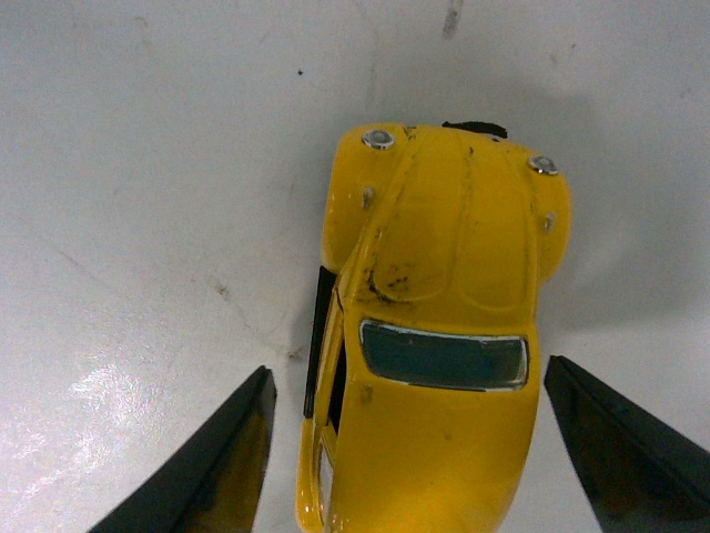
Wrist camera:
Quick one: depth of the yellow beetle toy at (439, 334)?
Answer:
Maybe 3.2 inches.
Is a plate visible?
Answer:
No
